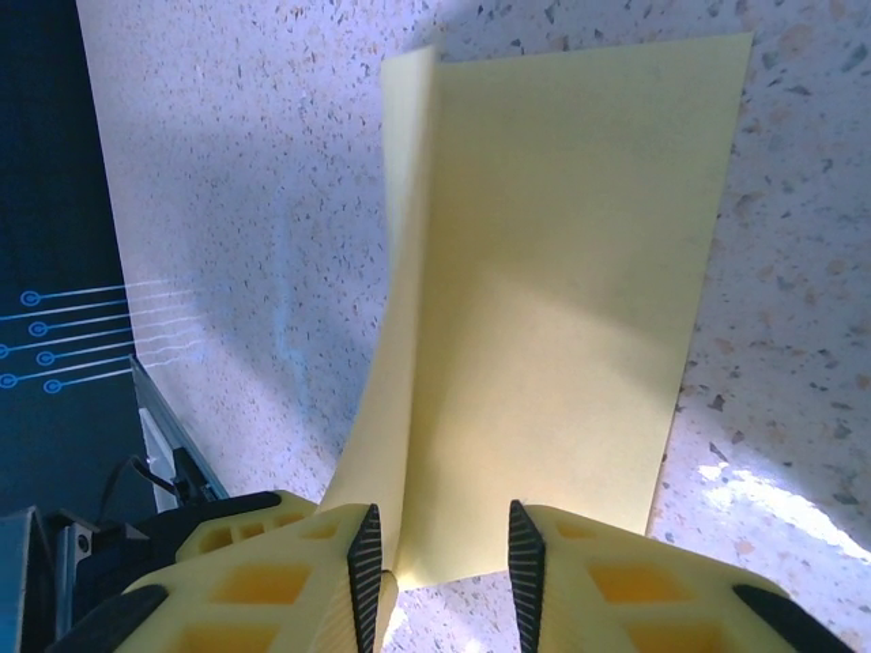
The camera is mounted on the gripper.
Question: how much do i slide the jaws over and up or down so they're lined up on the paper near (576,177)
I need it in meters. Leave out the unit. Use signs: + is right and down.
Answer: [0.029, -0.051]

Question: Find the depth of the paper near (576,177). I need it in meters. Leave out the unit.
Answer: 0.116

